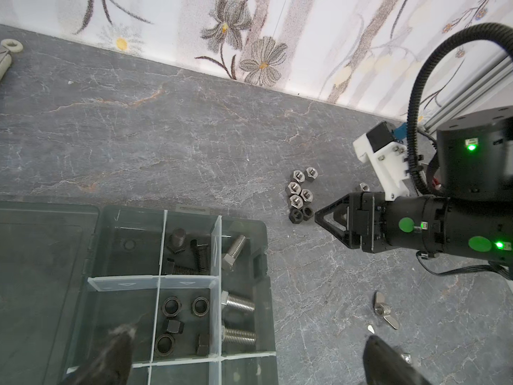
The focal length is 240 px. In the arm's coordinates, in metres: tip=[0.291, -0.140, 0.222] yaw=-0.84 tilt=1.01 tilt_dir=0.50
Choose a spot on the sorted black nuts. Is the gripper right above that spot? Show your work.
Sorted black nuts: pixel (174, 326)
Where the gripper would land: (181, 350)
Offset right in the picture ≈ -0.013 m
Offset up in the picture ≈ 0.022 m
Picture right, in the arm's axes = (cos(yaw), sin(yaw)) = (cos(-0.84), sin(-0.84)) = (0.667, -0.745)
Picture up, in the arm's axes = (-sin(yaw), cos(yaw)) = (0.745, 0.667)
Move = offset right × picture right + offset up × picture up = -0.013 × (0.667, -0.745) + 0.022 × (0.745, 0.667) = (0.008, 0.024) m
Target = tip + move = (0.291, -0.140) + (0.008, 0.024) = (0.299, -0.116) m
Distance to move = √(0.008² + 0.024²) = 0.025 m
Lined up (within 0.02 m)? 0.025 ≥ 0.02, so no
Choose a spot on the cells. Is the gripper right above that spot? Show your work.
Cells: pixel (187, 282)
Where the gripper would land: (181, 350)
Offset right in the picture ≈ -0.004 m
Offset up in the picture ≈ 0.063 m
Picture right, in the arm's axes = (cos(yaw), sin(yaw)) = (cos(-0.84), sin(-0.84)) = (0.667, -0.745)
Picture up, in the arm's axes = (-sin(yaw), cos(yaw)) = (0.745, 0.667)
Move = offset right × picture right + offset up × picture up = -0.004 × (0.667, -0.745) + 0.063 × (0.745, 0.667) = (0.044, 0.045) m
Target = tip + move = (0.291, -0.140) + (0.044, 0.045) = (0.335, -0.095) m
Distance to move = √(0.044² + 0.045²) = 0.063 m
Lined up (within 0.02 m)? 0.063 ≥ 0.02, so no
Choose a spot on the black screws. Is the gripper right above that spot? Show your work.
Black screws: pixel (199, 253)
Where the gripper would land: (181, 350)
Offset right in the picture ≈ 0.009 m
Offset up in the picture ≈ 0.102 m
Picture right, in the arm's axes = (cos(yaw), sin(yaw)) = (cos(-0.84), sin(-0.84)) = (0.667, -0.745)
Picture up, in the arm's axes = (-sin(yaw), cos(yaw)) = (0.745, 0.667)
Move = offset right × picture right + offset up × picture up = 0.009 × (0.667, -0.745) + 0.102 × (0.745, 0.667) = (0.082, 0.061) m
Target = tip + move = (0.291, -0.140) + (0.082, 0.061) = (0.373, -0.079) m
Distance to move = √(0.082² + 0.061²) = 0.102 m
Lined up (within 0.02 m)? 0.102 ≥ 0.02, so no
